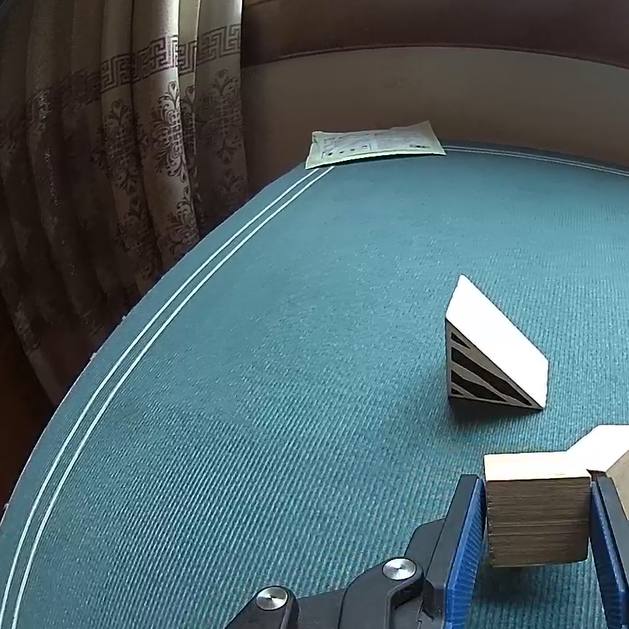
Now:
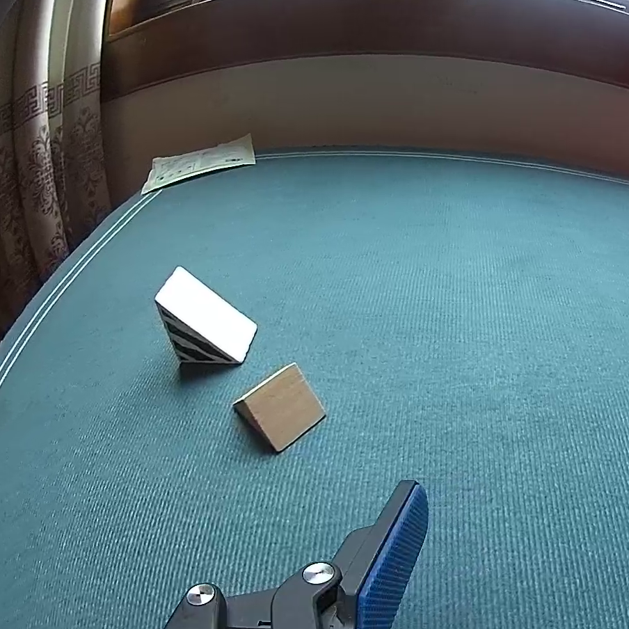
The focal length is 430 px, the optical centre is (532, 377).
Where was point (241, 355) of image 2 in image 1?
[542, 399]
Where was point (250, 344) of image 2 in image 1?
[547, 385]
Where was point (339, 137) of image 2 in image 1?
[529, 140]
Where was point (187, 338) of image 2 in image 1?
[476, 371]
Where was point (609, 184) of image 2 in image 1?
out of view
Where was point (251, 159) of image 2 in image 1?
[439, 149]
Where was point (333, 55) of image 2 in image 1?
[526, 52]
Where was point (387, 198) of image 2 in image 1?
[624, 221]
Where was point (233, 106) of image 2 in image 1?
[406, 89]
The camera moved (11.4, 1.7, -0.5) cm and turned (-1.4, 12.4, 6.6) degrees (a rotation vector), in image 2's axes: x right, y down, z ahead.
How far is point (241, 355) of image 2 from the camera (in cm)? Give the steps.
Match in image 1: (542, 399)
Lens distortion: too large to triangulate
Depth: about 18.1 cm
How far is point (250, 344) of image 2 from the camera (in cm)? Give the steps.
Match in image 1: (547, 385)
Lens distortion: too large to triangulate
Depth: about 19.1 cm
